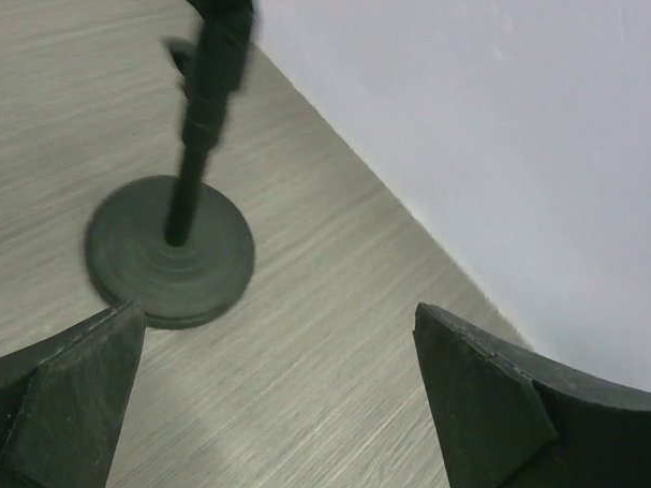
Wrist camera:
Compared with the jaws, is the black stand at pixel column 167, row 240 on the left or the right? -> left
The black stand at pixel column 167, row 240 — how far ahead of the fingertips along the approach axis (metres)? -> 0.121
